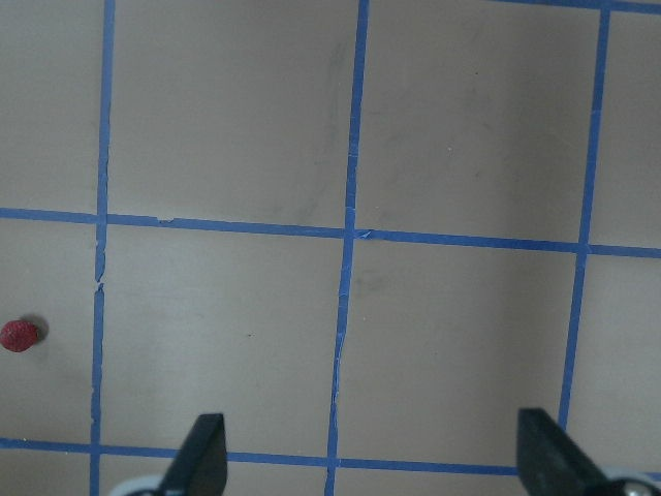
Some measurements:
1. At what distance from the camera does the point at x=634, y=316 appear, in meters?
0.483
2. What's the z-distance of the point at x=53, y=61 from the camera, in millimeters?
454
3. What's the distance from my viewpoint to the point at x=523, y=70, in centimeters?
46.2
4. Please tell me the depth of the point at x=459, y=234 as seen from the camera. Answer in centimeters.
47.4
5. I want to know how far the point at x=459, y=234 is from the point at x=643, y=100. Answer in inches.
8.7
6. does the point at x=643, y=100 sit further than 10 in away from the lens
Yes.
